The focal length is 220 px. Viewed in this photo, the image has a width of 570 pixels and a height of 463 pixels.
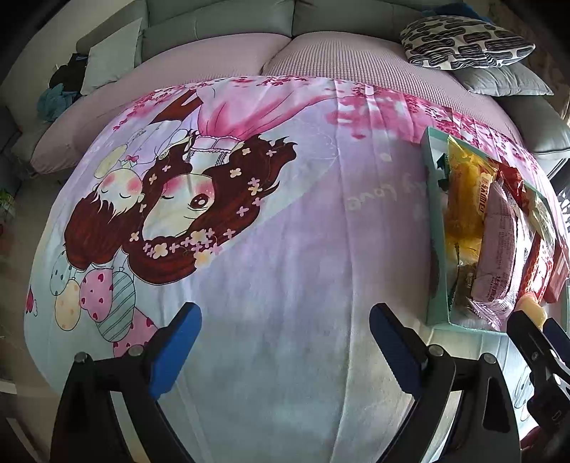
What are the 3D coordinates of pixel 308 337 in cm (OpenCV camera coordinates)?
(1.8, 6.6, 14.7)

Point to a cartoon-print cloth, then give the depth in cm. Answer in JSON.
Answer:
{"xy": [285, 232], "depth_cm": 18.2}

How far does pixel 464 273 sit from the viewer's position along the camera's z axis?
0.458 feet

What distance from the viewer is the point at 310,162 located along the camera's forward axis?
211 mm

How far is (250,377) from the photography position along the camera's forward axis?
137mm

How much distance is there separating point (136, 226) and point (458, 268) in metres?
0.32

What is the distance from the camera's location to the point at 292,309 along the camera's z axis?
0.16 meters

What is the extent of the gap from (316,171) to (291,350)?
164 millimetres

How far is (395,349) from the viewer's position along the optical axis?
0.257 feet

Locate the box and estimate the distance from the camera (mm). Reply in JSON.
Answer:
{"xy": [432, 228], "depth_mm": 168}

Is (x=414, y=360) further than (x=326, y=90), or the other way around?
(x=326, y=90)

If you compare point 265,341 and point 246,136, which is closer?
point 265,341

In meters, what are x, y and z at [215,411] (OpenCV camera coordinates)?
(-0.052, 0.127, 0.125)

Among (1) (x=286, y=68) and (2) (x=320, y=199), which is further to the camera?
(1) (x=286, y=68)

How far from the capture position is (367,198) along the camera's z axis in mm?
190

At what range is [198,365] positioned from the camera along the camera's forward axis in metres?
0.14

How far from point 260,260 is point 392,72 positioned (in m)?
0.48

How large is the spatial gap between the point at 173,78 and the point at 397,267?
2.056ft

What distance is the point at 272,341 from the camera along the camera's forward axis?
0.15 meters
